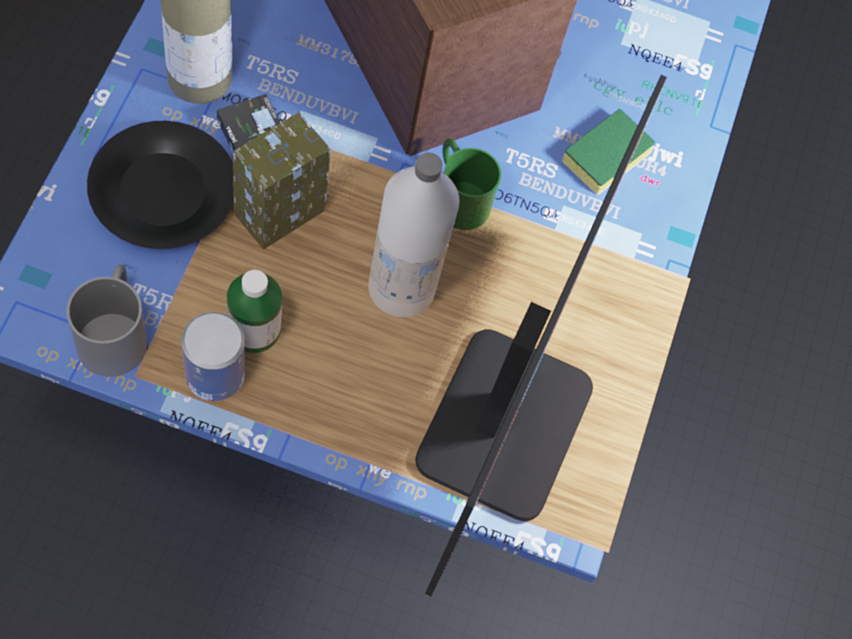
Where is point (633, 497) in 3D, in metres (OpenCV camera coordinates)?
(0.376, 0.322, 2.600)

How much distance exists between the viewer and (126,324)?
5.909 ft

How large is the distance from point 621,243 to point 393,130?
0.347 m

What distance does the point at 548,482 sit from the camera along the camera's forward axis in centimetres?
177.0

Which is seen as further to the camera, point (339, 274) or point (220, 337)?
point (339, 274)

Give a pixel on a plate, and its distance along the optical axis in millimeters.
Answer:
[160,185], 1890 millimeters

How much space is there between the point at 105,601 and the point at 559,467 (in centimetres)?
99.2

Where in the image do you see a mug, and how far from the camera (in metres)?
[473, 180], 1.937 metres

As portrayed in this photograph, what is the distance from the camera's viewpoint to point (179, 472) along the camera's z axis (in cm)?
252.3

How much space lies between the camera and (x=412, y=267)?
1.725 metres

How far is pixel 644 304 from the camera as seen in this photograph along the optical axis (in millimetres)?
1902

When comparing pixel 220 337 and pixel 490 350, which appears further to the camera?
pixel 490 350

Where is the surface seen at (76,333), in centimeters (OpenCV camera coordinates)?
(-40.9, 1.6, 168.2)

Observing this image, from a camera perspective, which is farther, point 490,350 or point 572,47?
point 572,47

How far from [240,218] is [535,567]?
96.7 cm

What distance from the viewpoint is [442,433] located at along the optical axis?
1782 mm

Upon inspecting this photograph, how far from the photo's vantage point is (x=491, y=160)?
187.2cm

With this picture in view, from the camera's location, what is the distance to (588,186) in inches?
77.40

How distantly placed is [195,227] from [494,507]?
529 mm
